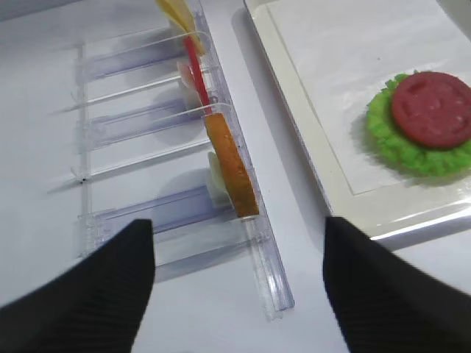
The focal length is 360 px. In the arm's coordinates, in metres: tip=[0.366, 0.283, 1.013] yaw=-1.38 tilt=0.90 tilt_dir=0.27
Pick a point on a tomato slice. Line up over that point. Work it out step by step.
Tomato slice: at (430, 101)
Going straight down, the gripper lands at: (261, 319)
Gap right in the picture ≈ 0.175 m
Gap up in the picture ≈ 0.189 m
Picture right, in the arm's axes = (cos(yaw), sin(yaw)) = (cos(-1.38), sin(-1.38)) = (0.190, -0.982)
Picture up, in the arm's axes = (-sin(yaw), cos(yaw)) = (0.982, 0.190)
Move = gap right * picture right + gap up * picture up = 0.175 * (0.190, -0.982) + 0.189 * (0.982, 0.190) = (0.219, -0.136) m
Target = tip + move = (0.366, 0.283) + (0.219, -0.136) = (0.585, 0.147) m
Distance to move = sqrt(0.219^2 + (-0.136)^2) = 0.258 m
Lined up before the move (within 0.02 m)? 0.258 >= 0.02, so no
